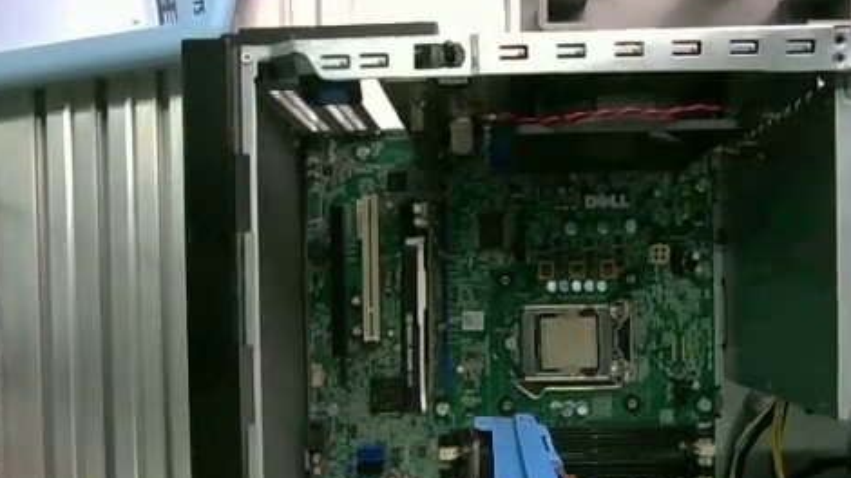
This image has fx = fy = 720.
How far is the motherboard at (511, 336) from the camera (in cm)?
43.3
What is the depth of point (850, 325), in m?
0.286
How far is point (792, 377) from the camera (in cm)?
33.5
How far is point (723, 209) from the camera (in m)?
0.431
